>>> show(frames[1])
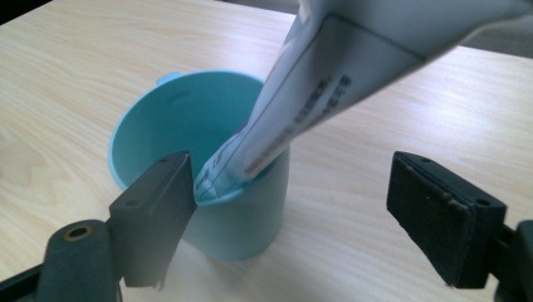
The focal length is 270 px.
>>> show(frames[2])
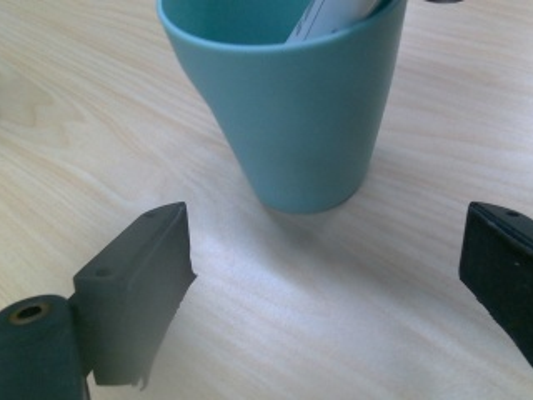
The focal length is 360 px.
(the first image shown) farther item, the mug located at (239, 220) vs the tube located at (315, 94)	the mug
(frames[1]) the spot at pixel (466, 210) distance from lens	64 millimeters
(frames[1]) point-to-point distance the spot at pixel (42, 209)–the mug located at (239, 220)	204 millimeters
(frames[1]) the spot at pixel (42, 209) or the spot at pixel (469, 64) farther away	the spot at pixel (469, 64)
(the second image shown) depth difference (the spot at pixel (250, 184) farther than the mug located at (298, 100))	70 millimeters
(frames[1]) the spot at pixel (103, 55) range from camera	375 millimeters
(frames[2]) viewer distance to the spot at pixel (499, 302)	79 millimeters
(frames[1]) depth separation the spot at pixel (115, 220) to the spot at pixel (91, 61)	307 millimeters
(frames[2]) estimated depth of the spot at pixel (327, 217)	183 millimeters
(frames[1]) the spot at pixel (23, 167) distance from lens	262 millimeters
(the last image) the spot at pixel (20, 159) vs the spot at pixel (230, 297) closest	the spot at pixel (230, 297)
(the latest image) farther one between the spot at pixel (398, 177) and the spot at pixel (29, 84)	the spot at pixel (29, 84)
